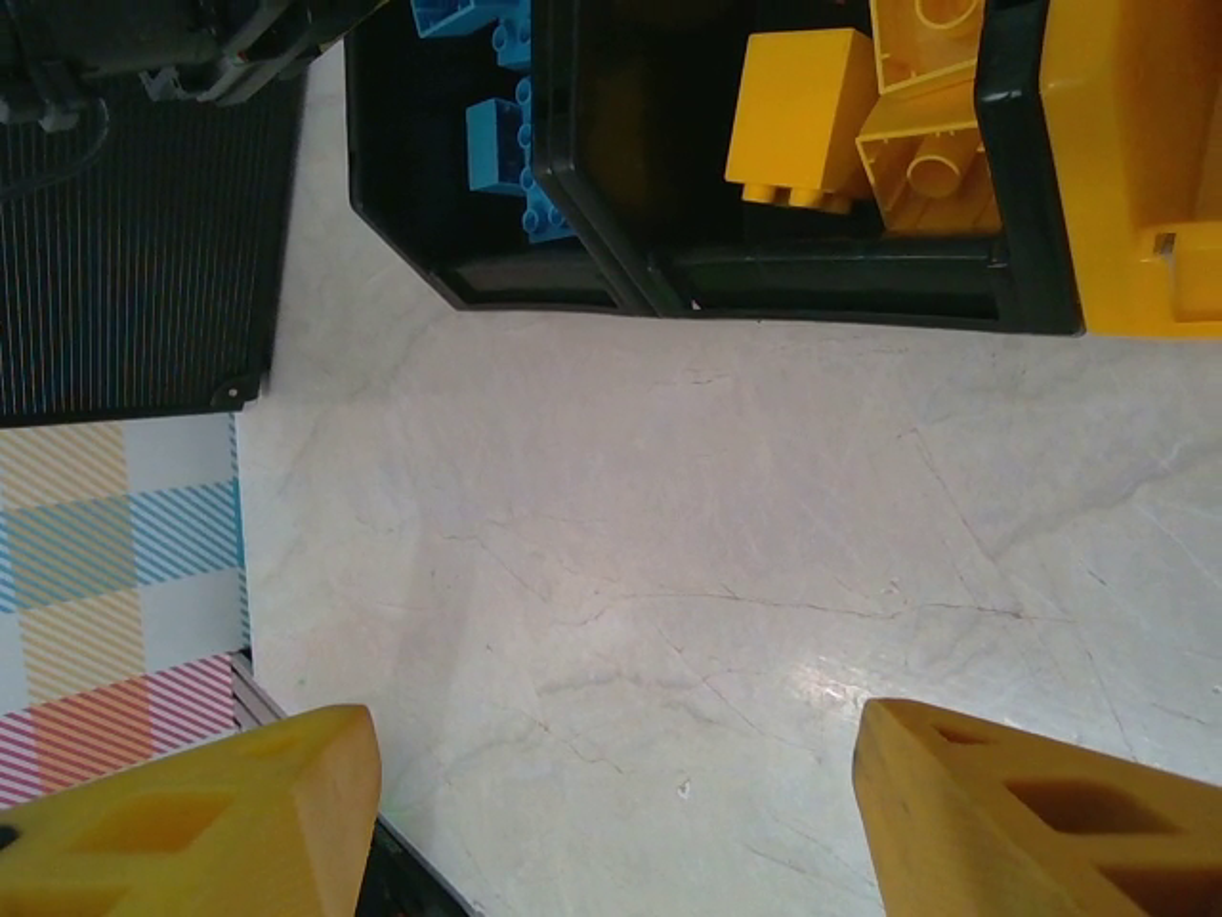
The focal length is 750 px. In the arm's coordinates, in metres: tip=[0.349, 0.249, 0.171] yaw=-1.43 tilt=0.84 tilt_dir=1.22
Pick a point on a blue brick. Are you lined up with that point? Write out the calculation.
Blue brick: pixel (493, 123)
Spot straight below the gripper: (1021, 543)
Gap right in the picture ≈ -0.179 m
Gap up in the picture ≈ 0.147 m
Picture right, in the arm's axes = (cos(yaw), sin(yaw)) = (cos(-1.43), sin(-1.43)) = (0.140, -0.990)
Picture up, in the arm's axes = (-sin(yaw), cos(yaw)) = (0.990, 0.140)
Move = gap right · picture right + gap up · picture up = -0.179 · (0.140, -0.990) + 0.147 · (0.990, 0.140) = (0.120, 0.198) m
Target = tip + move = (0.349, 0.249) + (0.120, 0.198) = (0.469, 0.447) m
Distance to move = √(0.120² + 0.198²) = 0.232 m
Lined up (within 0.02 m)? 0.232 ≥ 0.02, so no
